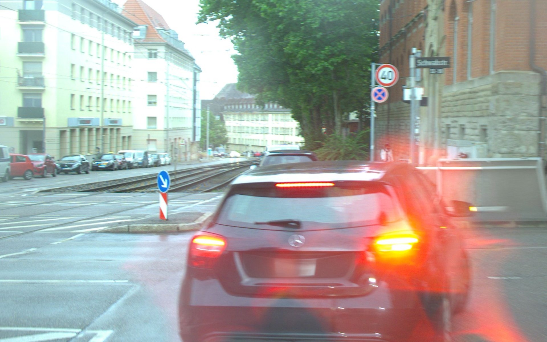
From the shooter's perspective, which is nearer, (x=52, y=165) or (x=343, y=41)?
(x=343, y=41)

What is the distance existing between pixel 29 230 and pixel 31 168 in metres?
38.4

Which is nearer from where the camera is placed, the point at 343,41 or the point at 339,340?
the point at 339,340

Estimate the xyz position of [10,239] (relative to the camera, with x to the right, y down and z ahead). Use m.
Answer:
(-4.56, 1.25, 17.06)

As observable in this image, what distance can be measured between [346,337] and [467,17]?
91.8 feet

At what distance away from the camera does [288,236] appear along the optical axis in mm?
5771

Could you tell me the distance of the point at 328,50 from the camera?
48846 millimetres

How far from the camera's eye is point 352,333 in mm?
5682

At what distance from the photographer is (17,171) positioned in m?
51.8

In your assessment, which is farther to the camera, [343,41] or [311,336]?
[343,41]

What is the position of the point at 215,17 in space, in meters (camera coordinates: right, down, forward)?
(-3.65, -9.73, 63.63)

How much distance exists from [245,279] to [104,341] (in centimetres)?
260

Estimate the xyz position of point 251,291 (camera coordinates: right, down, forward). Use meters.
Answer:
(-0.12, 0.74, 5.88)

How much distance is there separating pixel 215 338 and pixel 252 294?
34cm

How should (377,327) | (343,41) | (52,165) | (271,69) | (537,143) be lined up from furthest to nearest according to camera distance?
(271,69) > (52,165) > (343,41) > (537,143) > (377,327)

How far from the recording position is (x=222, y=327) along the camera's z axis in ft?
19.7

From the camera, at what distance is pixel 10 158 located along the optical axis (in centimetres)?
5053

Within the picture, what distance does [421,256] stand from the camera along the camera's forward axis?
5.81 meters

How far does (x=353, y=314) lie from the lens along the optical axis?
18.9ft

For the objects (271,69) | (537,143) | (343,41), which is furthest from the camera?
(271,69)

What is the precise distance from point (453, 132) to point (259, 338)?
3019 cm

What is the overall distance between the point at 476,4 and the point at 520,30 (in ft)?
23.1

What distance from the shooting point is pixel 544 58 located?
82.0ft
